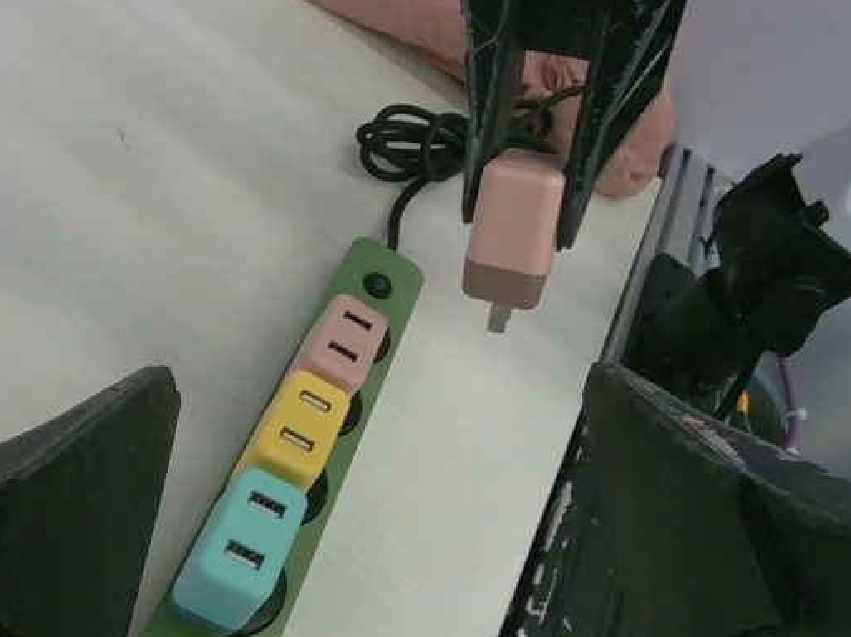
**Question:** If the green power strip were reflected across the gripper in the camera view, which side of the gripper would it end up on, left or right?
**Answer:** right

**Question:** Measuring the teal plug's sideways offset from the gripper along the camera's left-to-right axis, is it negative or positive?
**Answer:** negative

